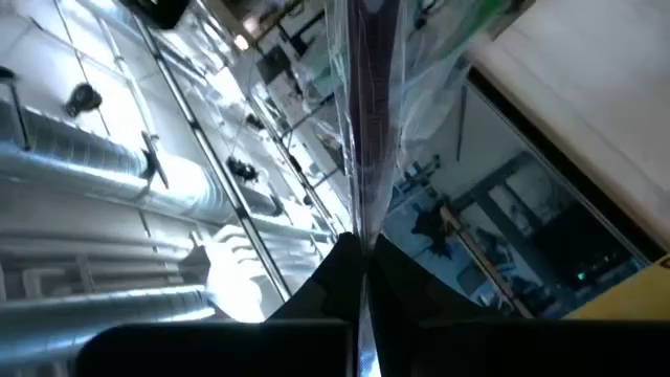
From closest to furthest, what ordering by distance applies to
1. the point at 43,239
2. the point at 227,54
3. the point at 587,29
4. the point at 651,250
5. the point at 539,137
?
the point at 587,29
the point at 651,250
the point at 539,137
the point at 43,239
the point at 227,54

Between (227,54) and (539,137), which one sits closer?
(539,137)

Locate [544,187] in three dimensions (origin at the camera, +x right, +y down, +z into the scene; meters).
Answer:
(1.736, -0.033, 2.819)

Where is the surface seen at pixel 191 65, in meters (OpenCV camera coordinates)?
(-1.985, -1.714, 4.567)

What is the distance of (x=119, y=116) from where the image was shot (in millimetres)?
3365

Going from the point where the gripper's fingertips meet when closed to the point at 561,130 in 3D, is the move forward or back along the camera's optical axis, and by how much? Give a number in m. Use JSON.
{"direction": "forward", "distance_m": 0.308}

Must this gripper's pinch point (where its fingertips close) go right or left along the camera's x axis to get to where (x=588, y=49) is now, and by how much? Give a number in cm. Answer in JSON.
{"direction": "right", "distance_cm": 21.0}

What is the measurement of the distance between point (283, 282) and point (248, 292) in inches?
14.04

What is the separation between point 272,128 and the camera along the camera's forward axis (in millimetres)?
4545

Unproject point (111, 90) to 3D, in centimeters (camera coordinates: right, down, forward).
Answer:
(-233.8, -104.8, 347.1)

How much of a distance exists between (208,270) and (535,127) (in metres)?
3.095

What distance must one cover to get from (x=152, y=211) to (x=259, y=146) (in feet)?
5.692

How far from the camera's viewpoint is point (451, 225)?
3.490 m

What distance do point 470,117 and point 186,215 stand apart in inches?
125.70

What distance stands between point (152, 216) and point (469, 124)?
3342mm

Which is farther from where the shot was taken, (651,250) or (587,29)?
(651,250)

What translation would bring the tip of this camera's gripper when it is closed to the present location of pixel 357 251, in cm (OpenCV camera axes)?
(-0.5, -0.4, -2.3)

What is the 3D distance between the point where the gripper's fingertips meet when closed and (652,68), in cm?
28.9

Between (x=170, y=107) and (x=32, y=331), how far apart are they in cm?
273.9

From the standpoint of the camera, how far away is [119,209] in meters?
2.921

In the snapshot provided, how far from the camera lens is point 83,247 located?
245.8 centimetres

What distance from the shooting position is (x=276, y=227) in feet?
12.998

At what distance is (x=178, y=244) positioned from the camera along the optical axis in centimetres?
321.3

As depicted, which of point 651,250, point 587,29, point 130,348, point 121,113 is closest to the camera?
point 130,348

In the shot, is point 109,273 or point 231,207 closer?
point 109,273

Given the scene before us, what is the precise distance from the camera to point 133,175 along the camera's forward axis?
301.5 centimetres

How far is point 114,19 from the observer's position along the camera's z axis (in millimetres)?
3933
